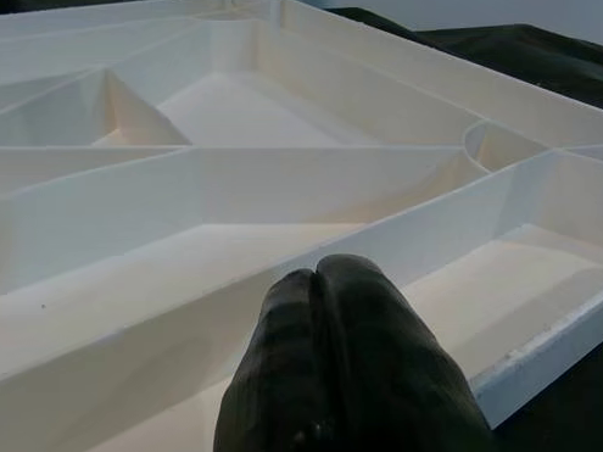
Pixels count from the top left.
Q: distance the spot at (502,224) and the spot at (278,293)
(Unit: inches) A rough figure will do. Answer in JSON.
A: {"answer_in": 5}
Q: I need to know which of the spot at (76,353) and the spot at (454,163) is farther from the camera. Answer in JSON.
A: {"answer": "spot at (454,163)"}
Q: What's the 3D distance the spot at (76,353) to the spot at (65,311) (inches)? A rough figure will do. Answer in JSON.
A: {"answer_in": 2}
